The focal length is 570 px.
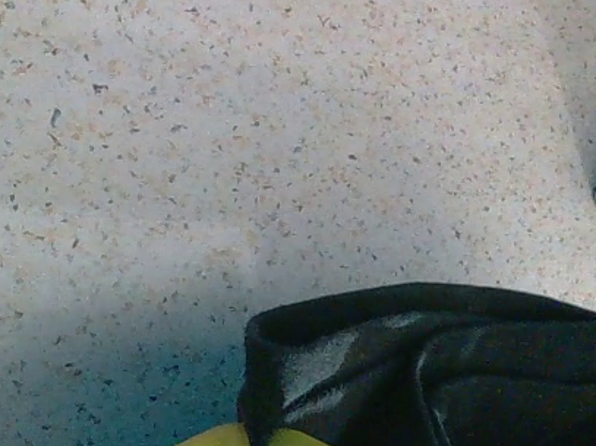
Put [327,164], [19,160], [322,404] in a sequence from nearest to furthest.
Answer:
[322,404], [19,160], [327,164]

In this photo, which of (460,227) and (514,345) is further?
(460,227)

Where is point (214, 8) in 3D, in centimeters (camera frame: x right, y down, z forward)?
(-3.2, -8.2, 21.8)

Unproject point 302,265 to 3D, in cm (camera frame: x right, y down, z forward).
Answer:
(0.1, 1.7, 22.5)

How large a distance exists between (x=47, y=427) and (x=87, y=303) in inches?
1.53

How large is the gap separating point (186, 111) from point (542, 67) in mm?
238

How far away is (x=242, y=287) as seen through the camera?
207 millimetres

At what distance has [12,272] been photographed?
161 mm

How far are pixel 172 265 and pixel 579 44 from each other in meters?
0.31

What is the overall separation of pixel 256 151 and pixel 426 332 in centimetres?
12.2

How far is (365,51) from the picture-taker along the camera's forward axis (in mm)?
263

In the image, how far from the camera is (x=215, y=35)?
0.22 m

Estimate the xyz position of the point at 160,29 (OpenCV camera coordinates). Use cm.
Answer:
(-4.9, -6.9, 20.3)

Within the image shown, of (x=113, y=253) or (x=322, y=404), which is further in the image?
(x=113, y=253)

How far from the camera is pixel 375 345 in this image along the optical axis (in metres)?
0.11

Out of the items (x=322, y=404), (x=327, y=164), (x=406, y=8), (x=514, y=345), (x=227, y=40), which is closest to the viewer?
(x=322, y=404)

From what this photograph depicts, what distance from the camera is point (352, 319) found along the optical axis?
109 mm

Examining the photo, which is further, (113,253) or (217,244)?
(217,244)

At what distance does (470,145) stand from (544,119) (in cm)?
7.3

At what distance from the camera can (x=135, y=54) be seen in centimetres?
19.6

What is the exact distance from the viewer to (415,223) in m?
0.27

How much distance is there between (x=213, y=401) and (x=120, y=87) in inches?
4.43

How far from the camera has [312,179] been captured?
0.23 m
